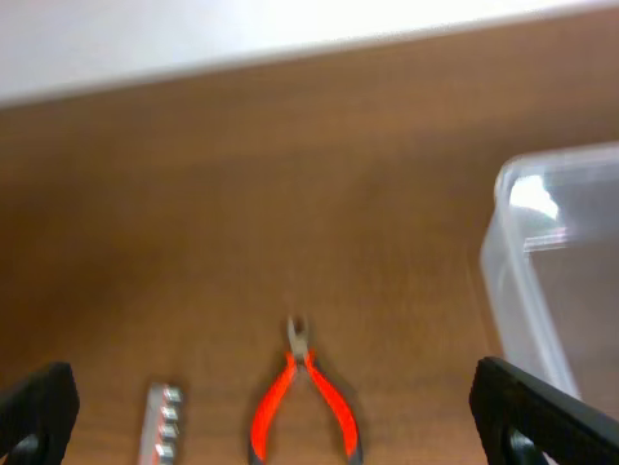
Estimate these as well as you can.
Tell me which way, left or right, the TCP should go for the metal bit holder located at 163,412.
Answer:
left
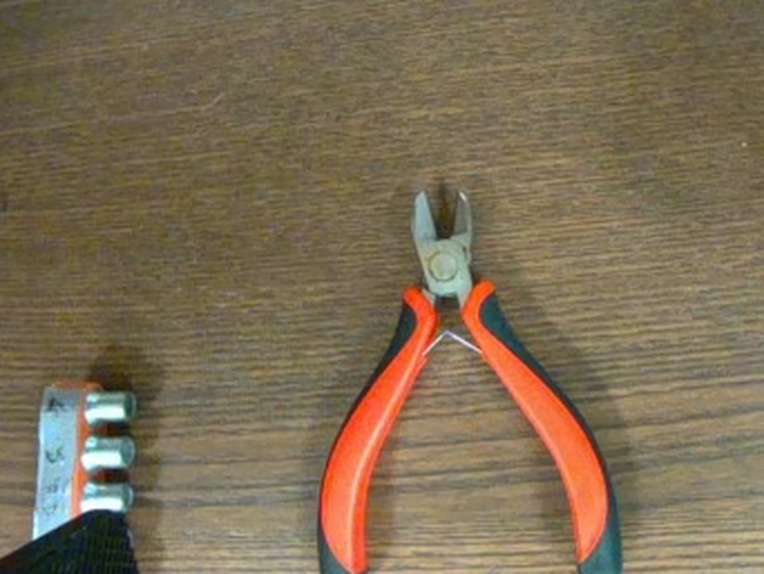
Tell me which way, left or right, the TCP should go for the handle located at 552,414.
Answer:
right
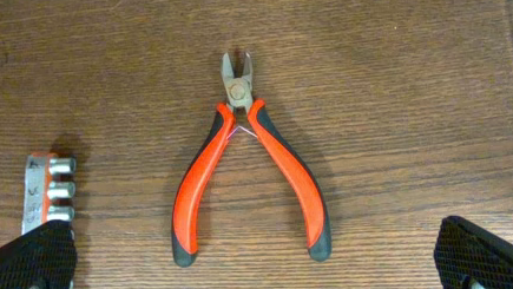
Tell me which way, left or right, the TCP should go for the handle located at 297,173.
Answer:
right
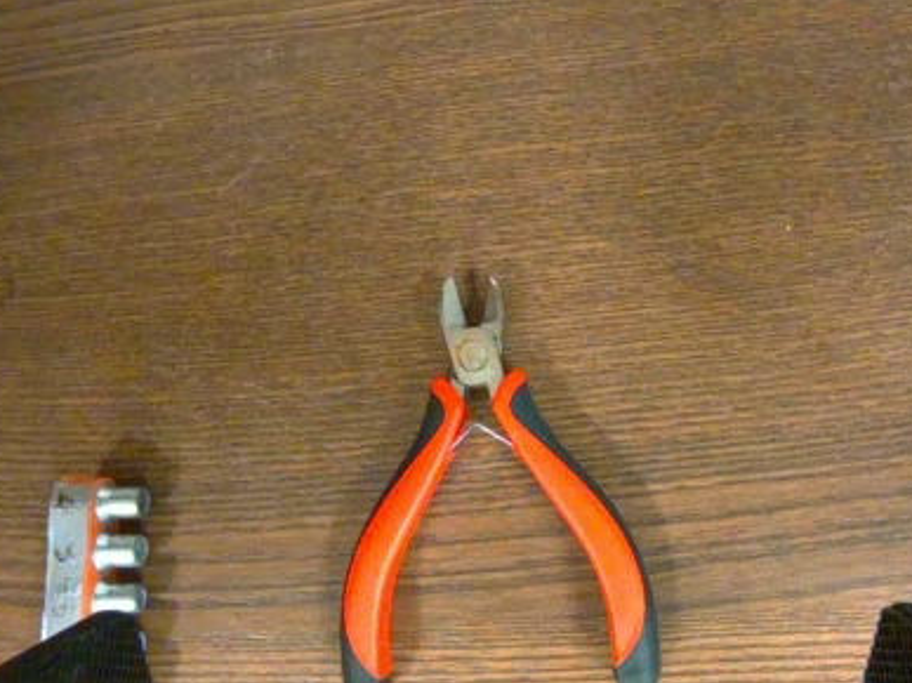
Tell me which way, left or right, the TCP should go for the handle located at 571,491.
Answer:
right
